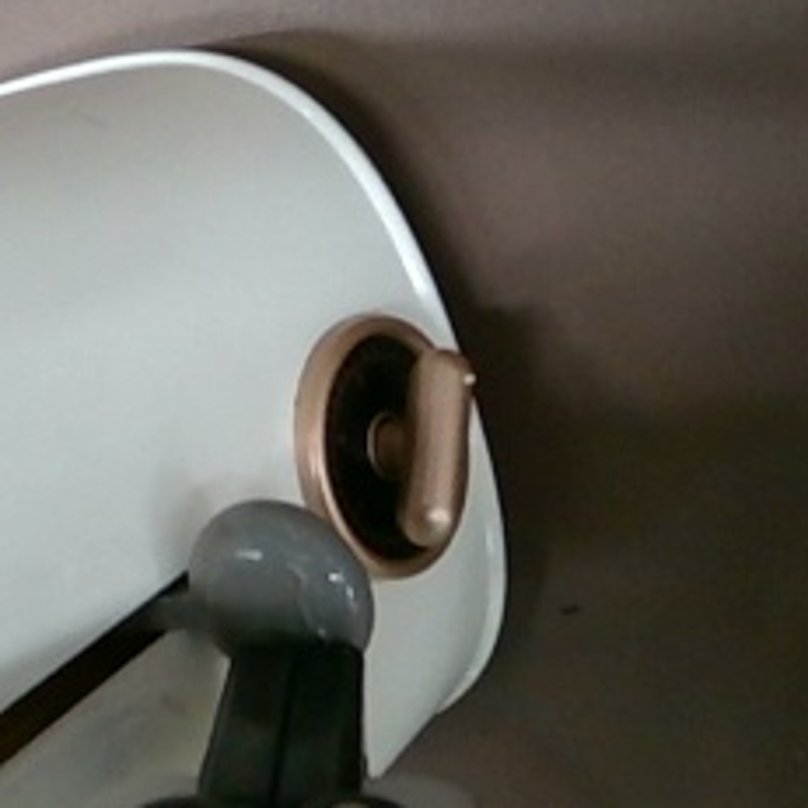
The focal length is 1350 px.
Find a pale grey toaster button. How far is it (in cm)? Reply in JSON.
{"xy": [285, 578], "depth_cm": 16.2}
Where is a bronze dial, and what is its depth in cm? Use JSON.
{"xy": [390, 442], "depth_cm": 20.0}
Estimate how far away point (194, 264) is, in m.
0.19
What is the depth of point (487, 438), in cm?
24.6
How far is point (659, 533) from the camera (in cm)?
23.3
